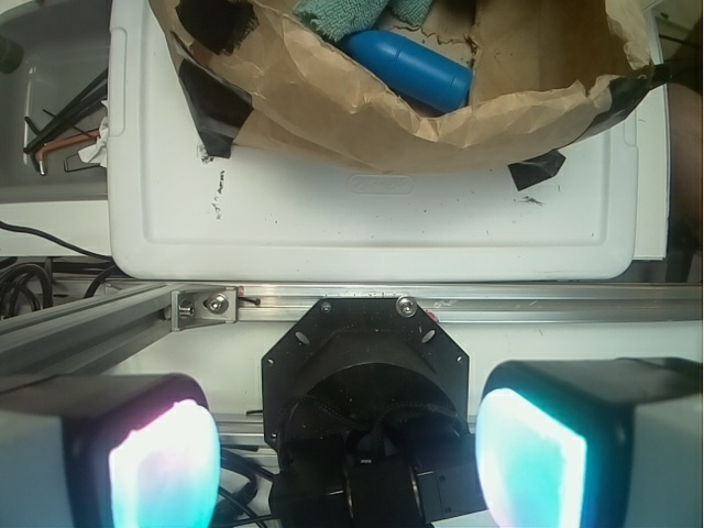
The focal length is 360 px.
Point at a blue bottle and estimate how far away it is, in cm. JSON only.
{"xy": [416, 72], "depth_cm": 25.1}
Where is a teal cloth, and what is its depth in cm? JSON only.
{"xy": [333, 19], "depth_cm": 23.2}
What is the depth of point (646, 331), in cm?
30.8
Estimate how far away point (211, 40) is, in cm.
16.4
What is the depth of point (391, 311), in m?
0.29
